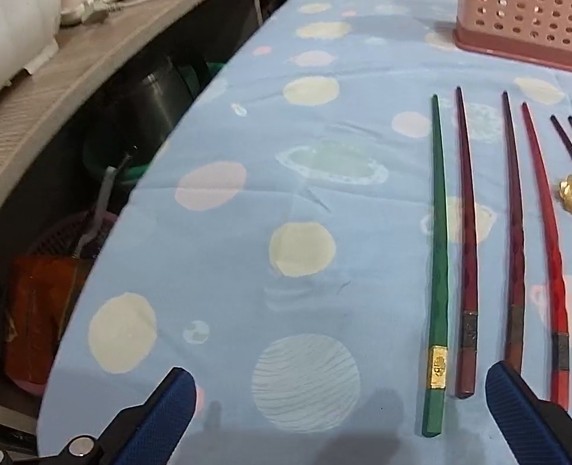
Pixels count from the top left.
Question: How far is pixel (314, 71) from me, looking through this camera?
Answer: 30.4 cm

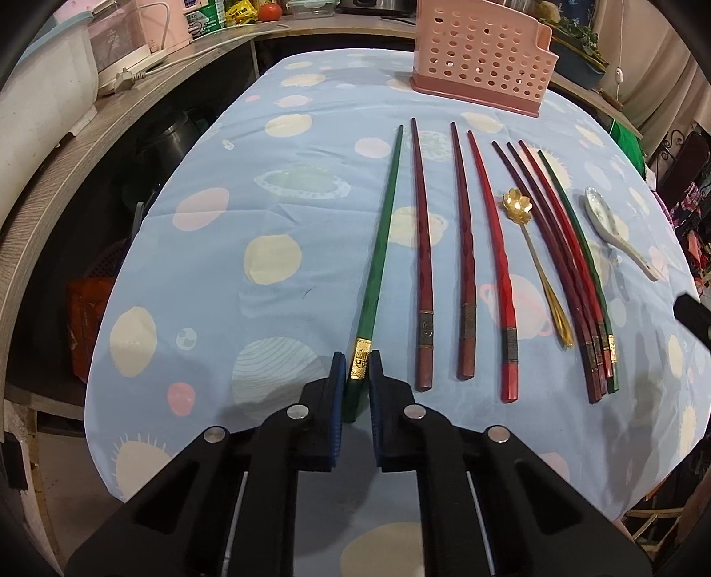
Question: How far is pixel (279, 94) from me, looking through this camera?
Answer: 26.4 cm

